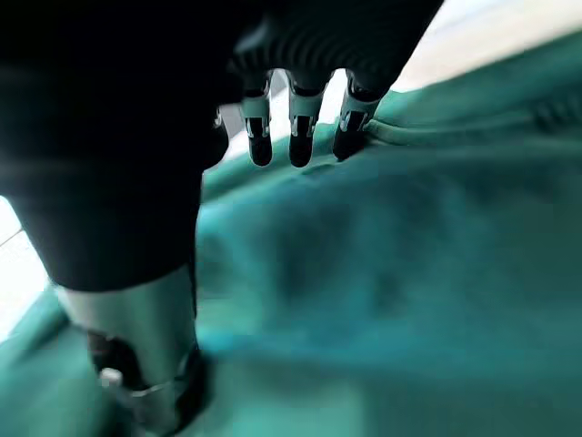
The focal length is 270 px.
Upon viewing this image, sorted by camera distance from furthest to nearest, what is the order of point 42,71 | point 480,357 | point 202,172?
point 480,357 → point 202,172 → point 42,71

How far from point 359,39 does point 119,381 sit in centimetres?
10.1

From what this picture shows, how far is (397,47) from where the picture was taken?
0.220 ft

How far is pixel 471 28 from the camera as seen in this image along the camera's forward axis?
202 millimetres

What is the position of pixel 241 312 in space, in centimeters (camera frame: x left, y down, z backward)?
(1.8, 3.6, -11.9)

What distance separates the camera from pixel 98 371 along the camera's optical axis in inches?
2.77

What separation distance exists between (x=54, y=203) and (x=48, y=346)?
124mm

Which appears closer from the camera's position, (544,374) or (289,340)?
(544,374)

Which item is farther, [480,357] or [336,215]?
[336,215]

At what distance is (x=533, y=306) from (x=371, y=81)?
87 mm

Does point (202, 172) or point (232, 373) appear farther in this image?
point (232, 373)

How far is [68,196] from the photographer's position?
0.05m

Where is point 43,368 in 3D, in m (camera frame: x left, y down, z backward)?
(0.107, 0.062, -0.121)

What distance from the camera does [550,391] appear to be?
70 mm

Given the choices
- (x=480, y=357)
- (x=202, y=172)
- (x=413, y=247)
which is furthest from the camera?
(x=413, y=247)

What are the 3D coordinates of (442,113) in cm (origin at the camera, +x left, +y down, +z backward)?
(-8.1, -5.9, -14.0)

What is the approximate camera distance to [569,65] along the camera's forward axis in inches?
4.67

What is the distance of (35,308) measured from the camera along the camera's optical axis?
14.0cm

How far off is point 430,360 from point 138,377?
0.277ft

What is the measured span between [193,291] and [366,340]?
61mm

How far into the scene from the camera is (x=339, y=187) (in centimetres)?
14.1

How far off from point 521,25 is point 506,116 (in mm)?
105

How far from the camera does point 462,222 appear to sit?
0.11 m
